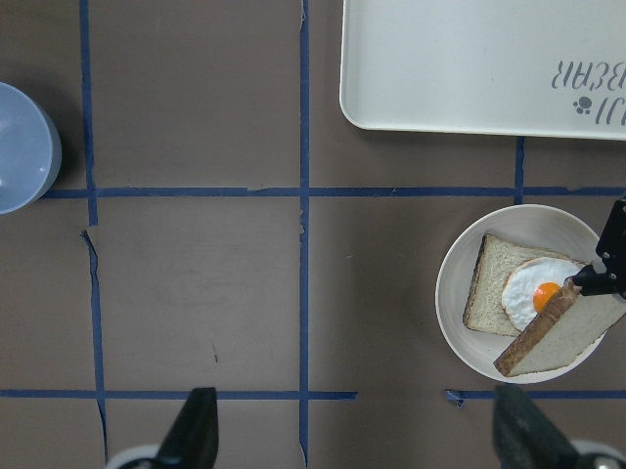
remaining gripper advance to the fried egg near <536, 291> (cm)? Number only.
32.9
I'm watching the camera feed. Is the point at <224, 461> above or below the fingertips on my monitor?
below
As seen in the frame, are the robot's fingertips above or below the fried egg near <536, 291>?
below
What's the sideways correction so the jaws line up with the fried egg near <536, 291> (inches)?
9.0 right
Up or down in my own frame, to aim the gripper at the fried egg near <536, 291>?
down
